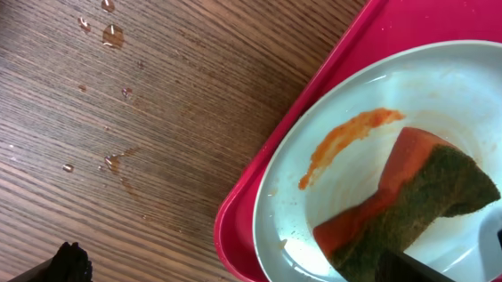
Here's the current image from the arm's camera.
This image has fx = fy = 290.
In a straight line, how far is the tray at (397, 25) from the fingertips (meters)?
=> 0.139 meters
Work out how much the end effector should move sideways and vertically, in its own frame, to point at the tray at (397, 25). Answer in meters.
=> 0.082 meters right, then 0.070 meters up
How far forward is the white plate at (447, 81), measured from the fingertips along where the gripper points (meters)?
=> 0.085 meters
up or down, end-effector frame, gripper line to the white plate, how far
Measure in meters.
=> 0.043 meters up
